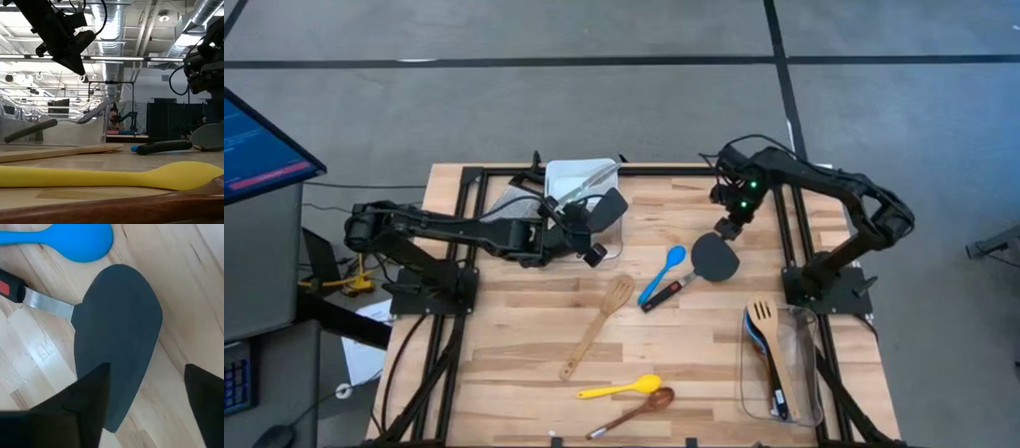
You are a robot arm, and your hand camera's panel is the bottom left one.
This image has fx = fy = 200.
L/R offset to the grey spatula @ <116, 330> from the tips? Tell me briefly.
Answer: From here, 1.9 centimetres to the left.
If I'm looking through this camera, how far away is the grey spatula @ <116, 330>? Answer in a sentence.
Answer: It's roughly 14.4 centimetres from the lens.
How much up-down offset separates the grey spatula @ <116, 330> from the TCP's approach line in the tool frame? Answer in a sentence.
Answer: Jog 1.0 centimetres up.
